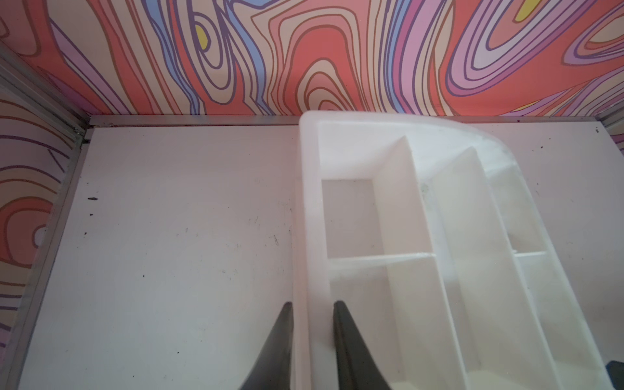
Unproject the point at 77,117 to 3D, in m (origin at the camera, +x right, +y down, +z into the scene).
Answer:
(-0.424, -0.126, 0.392)

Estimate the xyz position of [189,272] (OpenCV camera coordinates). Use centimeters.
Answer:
(-18.0, 11.1, 31.8)

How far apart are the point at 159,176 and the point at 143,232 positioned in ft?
0.29

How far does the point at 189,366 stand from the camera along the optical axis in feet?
0.92

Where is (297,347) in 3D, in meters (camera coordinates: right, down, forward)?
(-0.008, 0.077, 0.115)

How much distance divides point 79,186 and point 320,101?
0.43 metres

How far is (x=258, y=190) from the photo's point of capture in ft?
1.23

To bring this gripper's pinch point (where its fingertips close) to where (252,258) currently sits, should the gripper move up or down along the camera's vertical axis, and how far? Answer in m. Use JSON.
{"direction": "down", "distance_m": 0.045}

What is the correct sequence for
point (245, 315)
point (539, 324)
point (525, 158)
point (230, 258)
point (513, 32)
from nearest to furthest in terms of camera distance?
point (539, 324), point (245, 315), point (230, 258), point (513, 32), point (525, 158)

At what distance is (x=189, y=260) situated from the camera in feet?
1.06

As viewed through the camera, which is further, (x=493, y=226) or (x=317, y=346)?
(x=493, y=226)

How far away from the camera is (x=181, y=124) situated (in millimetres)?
418

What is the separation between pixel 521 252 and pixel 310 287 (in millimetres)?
165

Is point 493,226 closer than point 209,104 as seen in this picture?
Yes

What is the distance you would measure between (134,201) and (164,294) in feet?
0.49

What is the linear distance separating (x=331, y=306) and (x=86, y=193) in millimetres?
446

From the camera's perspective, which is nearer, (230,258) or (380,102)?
(230,258)

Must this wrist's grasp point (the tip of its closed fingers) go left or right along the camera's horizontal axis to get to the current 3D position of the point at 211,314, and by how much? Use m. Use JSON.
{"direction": "left", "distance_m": 0.141}

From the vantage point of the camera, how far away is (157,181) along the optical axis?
1.185 ft

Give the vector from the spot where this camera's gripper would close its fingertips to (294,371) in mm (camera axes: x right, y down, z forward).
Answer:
(-11, 46, 30)

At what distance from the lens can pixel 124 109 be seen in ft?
1.34

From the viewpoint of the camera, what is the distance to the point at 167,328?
0.957 ft

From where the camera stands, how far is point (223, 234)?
0.34m

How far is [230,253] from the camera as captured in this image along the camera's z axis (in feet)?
1.10

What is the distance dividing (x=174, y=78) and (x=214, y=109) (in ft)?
0.26

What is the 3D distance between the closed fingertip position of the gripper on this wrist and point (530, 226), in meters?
0.17

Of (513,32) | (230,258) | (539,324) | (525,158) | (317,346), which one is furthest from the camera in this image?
(525,158)
